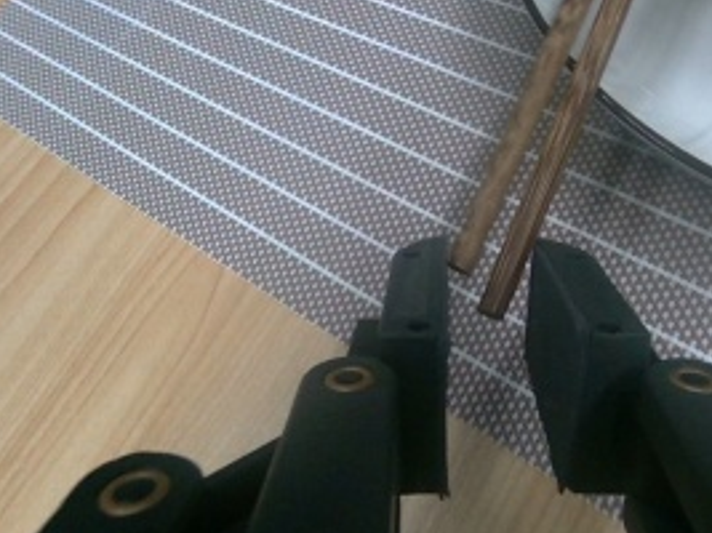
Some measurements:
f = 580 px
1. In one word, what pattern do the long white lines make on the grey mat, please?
Stripes
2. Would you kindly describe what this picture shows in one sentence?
A black gripper reaches toward two thin brown wooden sticks that rest against a pale, dark-rimmed dish on a grey mat with white stripes, which lies on a light wood-grain surface.
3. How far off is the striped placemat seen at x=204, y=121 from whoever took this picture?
Approximately 6.9 in
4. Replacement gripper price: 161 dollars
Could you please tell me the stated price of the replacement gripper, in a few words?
161 dollars
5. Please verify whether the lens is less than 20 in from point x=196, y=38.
Yes
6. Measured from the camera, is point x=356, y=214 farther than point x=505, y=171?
Yes
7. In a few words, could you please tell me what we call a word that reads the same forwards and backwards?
A palindrome
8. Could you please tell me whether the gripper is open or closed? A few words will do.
It is open
